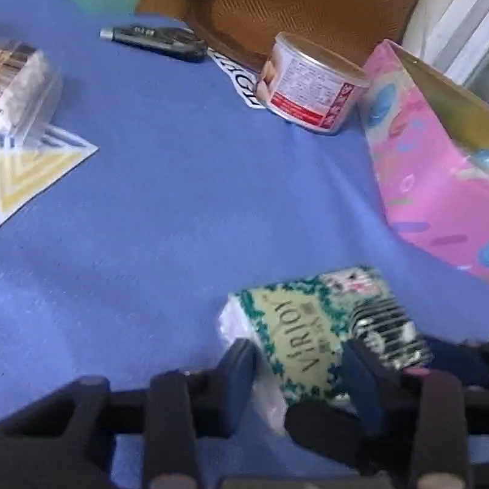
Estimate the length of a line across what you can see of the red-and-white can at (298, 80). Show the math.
Actual size ≈ 7.8 cm
Endpoints: (265, 64), (353, 107)
Size in the image = √((353 - 265)² + (107 - 64)²) = 98 px
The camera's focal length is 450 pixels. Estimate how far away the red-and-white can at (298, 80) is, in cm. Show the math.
Depth = focal length × actual size / size in the image = 450 × 7.8 / 98 = 35.8 cm
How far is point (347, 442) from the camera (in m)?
0.13
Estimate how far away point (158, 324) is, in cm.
15.6
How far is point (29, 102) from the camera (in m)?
0.18
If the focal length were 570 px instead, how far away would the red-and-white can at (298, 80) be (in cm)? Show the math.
Depth = focal length × actual size / size in the image = 570 × 7.8 / 98 = 45.4 cm
